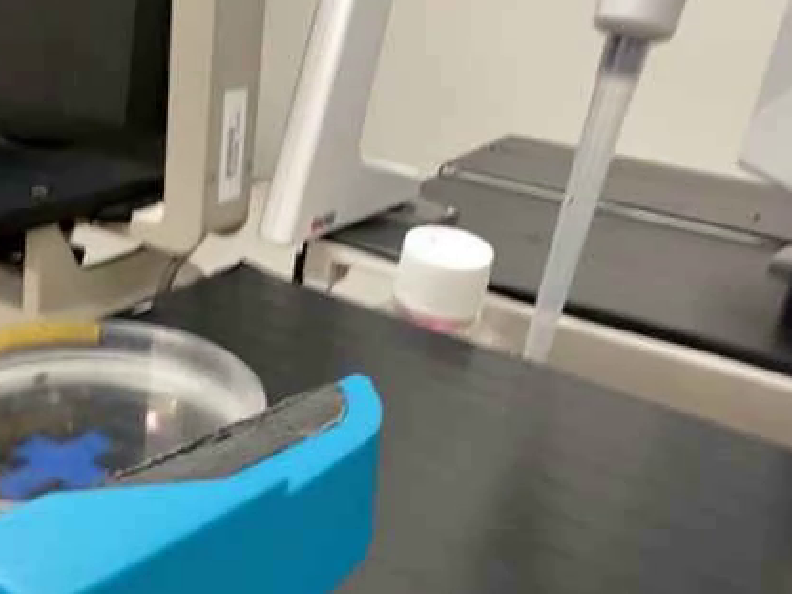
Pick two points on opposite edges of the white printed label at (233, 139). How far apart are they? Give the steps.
Physical span ≈ 5.6 cm
Opposite edges: (230, 202), (236, 89)
Span in pixels = √((236 − 230)² + (202 − 89)²) = 113 px
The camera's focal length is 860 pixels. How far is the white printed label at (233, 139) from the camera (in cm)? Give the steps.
Distance = focal length × physical span ÷ span in pixels = 860 × 5.6 ÷ 113 = 42.6 cm
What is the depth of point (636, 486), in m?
0.285
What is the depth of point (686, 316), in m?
0.451
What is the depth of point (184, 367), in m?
0.267
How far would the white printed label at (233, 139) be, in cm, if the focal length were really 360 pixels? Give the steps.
Distance = focal length × physical span ÷ span in pixels = 360 × 5.6 ÷ 113 = 17.8 cm
